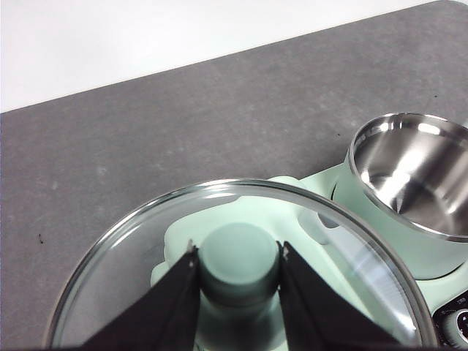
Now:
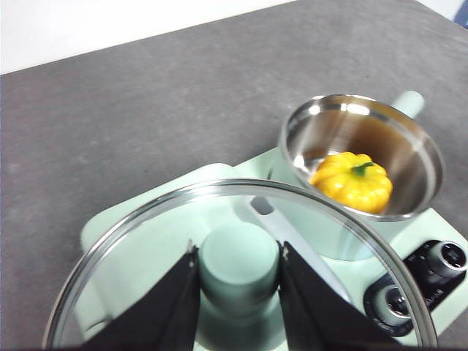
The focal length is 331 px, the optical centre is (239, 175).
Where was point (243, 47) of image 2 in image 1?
[308, 66]
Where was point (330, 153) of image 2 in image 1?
[397, 170]
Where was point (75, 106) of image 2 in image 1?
[154, 119]
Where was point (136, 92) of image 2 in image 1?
[207, 107]
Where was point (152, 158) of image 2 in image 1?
[220, 168]
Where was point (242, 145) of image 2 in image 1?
[304, 159]
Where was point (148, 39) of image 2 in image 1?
[218, 58]
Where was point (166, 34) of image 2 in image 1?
[235, 54]
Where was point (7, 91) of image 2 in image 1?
[97, 103]
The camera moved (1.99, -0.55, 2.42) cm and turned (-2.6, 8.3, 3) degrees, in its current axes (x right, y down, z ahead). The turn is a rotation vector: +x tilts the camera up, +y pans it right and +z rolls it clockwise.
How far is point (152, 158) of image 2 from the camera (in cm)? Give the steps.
Match in image 1: (220, 168)
Lens distortion: small
Without the rotation = (220, 168) rotated by (2.6, -8.3, -3) degrees = (170, 155)
Parallax in x = 170 − 152 = 18 px
Pixels from centre = 170 − 239 = -69 px
Depth = (focal length × move right − pixels from centre × move ahead) ÷ parallax = (331 × 1.99 − (-69) × 2.42) ÷ 18 = (658.69 − (-166.98)) ÷ 18 = 825.67 ÷ 18 = 45.9 cm
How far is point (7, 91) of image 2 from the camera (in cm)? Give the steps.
Match in image 1: (97, 103)
Lens distortion: small
Without the rotation = (97, 103) rotated by (2.6, -8.3, -3) degrees = (30, 90)
Parallax in x = 30 − 7 = 23 px
Pixels from centre = 30 − 239 = -209 px
Depth = (focal length × move right − pixels from centre × move ahead) ÷ parallax = (331 × 1.99 − (-209) × 2.42) ÷ 23 = (658.69 − (-505.78)) ÷ 23 = 1164.47 ÷ 23 = 50.6 cm
